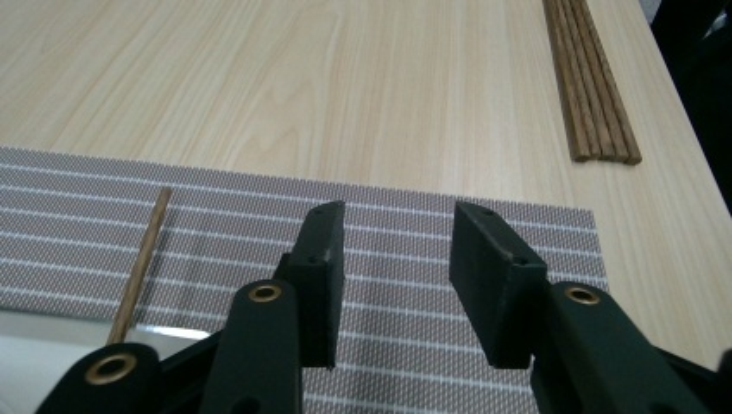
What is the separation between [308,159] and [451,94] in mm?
100

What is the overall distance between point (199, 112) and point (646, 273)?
25.4 cm

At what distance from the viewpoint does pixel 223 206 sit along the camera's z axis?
19.1 centimetres

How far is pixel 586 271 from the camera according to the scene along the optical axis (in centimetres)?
17.4

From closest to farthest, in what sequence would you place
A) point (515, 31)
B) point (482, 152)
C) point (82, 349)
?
point (82, 349)
point (482, 152)
point (515, 31)

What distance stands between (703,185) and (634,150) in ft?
0.129

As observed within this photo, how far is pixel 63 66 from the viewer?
247 millimetres

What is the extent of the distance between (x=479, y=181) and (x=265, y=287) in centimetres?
15.4

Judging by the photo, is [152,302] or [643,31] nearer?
[152,302]

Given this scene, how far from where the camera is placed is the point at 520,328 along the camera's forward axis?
0.247ft

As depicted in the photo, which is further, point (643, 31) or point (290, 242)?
point (643, 31)

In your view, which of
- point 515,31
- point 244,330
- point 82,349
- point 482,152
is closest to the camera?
point 244,330

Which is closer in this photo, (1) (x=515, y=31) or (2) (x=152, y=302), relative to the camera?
(2) (x=152, y=302)

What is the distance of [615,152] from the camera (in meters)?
0.205

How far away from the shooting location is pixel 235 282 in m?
0.171

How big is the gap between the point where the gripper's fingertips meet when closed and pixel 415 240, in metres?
0.070

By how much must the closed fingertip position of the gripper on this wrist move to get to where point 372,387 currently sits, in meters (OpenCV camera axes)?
(-0.007, 0.064, 0.035)

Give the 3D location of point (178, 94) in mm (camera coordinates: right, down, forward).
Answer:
(-117, -71, 233)

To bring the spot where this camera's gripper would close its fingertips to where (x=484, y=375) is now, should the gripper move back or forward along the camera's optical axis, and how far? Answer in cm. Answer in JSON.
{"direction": "forward", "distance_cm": 3.8}

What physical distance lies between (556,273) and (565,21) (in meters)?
0.197

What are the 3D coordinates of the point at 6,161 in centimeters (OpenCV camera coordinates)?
(-20.0, -2.6, 20.6)

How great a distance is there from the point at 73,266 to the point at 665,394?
217 millimetres

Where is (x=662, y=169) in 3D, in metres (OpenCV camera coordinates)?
(0.164, -0.021, 0.206)

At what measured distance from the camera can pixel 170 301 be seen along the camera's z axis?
16.6cm

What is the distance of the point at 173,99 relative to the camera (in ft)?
0.757

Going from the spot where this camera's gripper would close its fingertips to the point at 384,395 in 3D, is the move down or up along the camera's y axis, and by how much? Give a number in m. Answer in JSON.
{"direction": "down", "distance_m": 0.067}

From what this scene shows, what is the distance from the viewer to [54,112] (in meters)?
0.225
